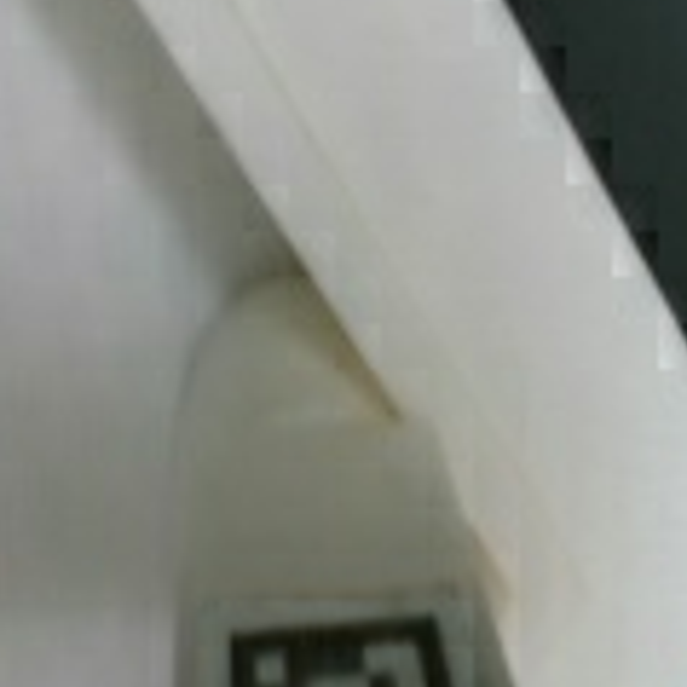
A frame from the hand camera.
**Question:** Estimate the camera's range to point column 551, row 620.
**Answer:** It's roughly 4.6in from the lens.

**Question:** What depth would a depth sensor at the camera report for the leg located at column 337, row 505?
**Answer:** It's about 3.5in away.

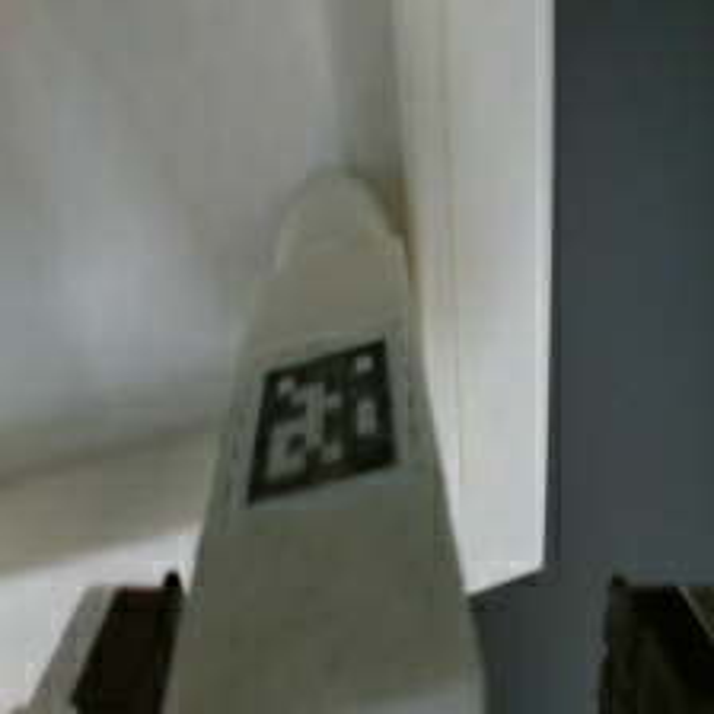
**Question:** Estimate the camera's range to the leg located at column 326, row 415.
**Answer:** It's roughly 2.9in from the lens.

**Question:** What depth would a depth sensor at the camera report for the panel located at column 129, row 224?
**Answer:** It's about 4.9in away.

